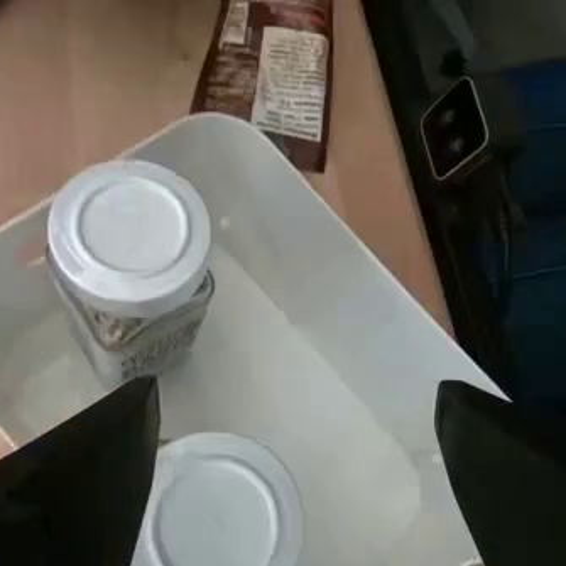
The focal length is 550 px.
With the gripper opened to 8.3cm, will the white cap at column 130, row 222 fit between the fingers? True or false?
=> true
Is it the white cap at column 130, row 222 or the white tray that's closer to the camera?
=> the white cap
